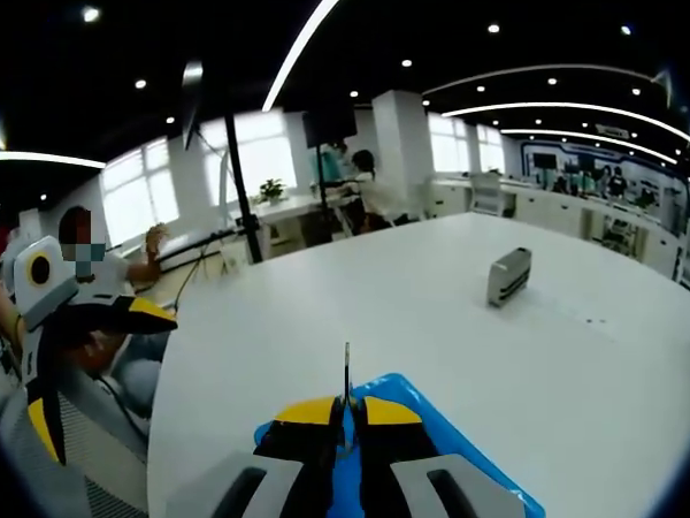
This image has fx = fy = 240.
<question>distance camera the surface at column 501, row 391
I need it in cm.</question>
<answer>around 18 centimetres</answer>
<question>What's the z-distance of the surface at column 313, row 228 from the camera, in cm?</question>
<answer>around 293 centimetres</answer>
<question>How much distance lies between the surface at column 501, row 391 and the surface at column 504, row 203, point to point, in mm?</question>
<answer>around 2805 millimetres</answer>
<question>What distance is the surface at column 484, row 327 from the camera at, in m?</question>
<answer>around 0.28 metres</answer>
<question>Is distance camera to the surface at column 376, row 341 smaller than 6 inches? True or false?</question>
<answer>false</answer>
